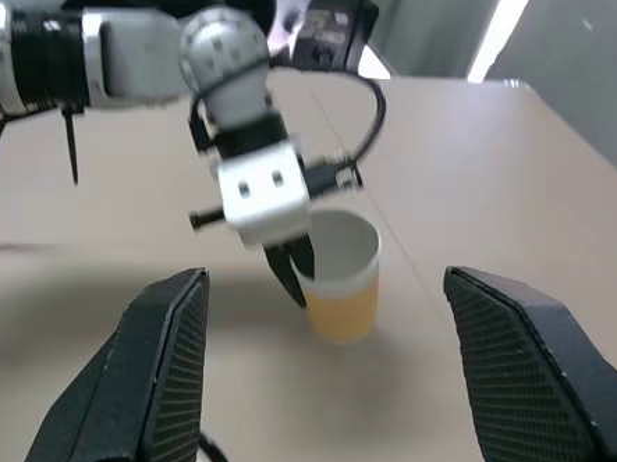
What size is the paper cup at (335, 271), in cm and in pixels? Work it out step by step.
Real span ~ 10.3 cm
Opposite edges: (331, 341), (340, 210)
Span in the image = sqrt((340 - 331)**2 + (341 - 210)**2) = 131 px
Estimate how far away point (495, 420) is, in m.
0.08
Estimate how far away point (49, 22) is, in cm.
32.4
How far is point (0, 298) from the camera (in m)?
0.42
